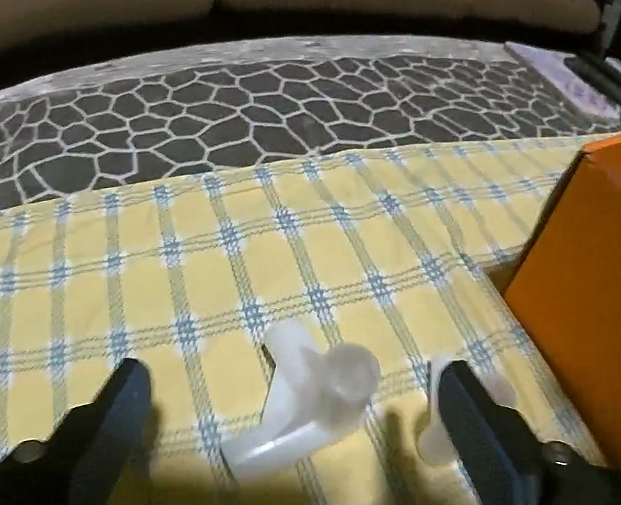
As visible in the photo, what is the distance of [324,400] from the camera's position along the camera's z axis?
0.126 metres

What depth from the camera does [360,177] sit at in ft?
0.801

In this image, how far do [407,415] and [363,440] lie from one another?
0.020 metres

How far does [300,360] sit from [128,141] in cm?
18.9

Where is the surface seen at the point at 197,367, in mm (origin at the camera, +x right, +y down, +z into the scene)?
(-45, 45, 162)

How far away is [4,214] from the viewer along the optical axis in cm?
20.1

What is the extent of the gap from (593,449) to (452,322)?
3.59 inches

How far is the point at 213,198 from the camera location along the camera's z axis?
0.224 m

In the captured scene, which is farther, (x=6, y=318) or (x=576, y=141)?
(x=576, y=141)

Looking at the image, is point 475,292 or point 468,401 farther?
point 475,292

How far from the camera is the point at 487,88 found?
0.366 metres

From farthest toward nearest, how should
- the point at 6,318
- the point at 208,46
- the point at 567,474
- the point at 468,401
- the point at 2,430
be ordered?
the point at 208,46, the point at 6,318, the point at 2,430, the point at 468,401, the point at 567,474

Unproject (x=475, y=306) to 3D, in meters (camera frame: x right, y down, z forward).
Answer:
(0.078, 0.025, 0.190)

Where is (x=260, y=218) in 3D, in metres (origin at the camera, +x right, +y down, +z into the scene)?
(-0.025, -0.017, 0.217)

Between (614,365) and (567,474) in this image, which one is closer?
(567,474)

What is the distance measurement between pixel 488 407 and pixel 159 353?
0.126 m

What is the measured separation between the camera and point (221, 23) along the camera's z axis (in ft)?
2.448

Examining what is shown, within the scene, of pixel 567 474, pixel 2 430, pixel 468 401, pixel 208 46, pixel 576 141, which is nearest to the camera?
pixel 567 474

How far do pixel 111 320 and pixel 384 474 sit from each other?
0.128 meters

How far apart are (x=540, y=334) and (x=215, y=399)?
0.145m

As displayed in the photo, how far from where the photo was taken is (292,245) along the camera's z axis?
0.206 m

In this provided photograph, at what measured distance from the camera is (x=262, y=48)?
36.1 centimetres

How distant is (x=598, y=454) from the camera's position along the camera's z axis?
0.464 feet
